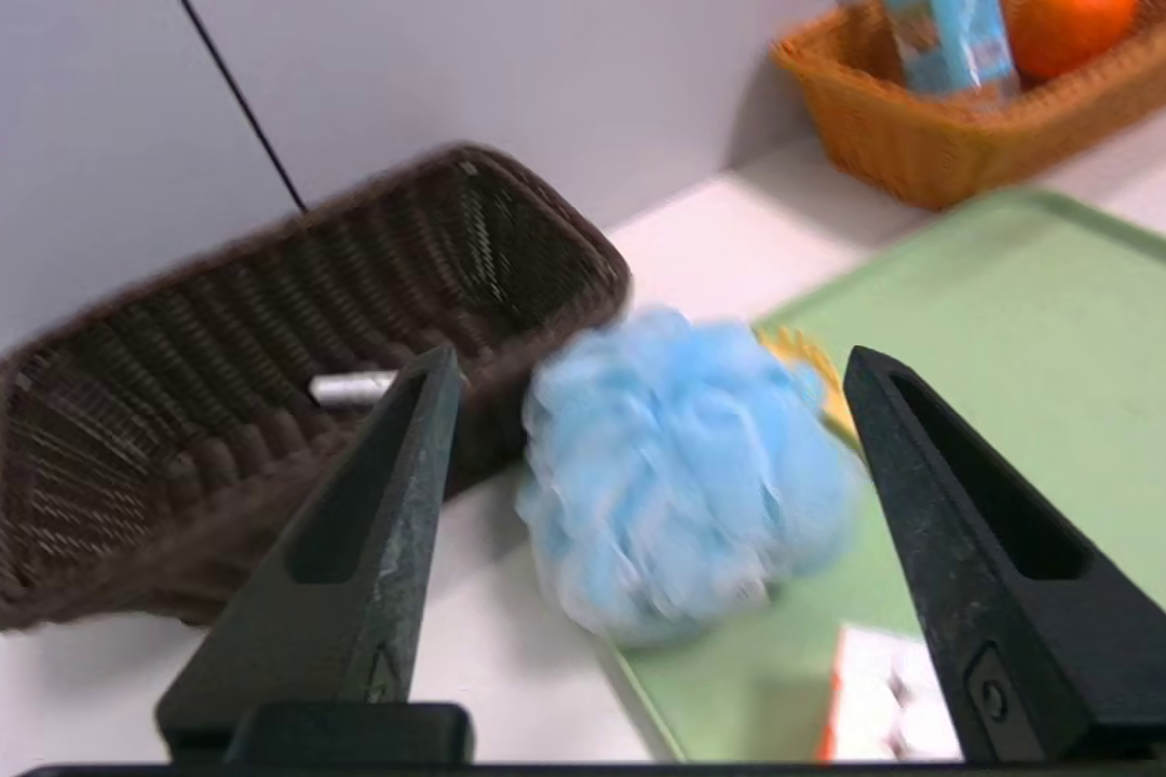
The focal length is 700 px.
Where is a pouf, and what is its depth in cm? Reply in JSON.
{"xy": [677, 475], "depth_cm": 23.8}
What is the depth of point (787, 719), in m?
0.26
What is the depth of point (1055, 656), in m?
0.07
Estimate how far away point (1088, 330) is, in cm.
35.6
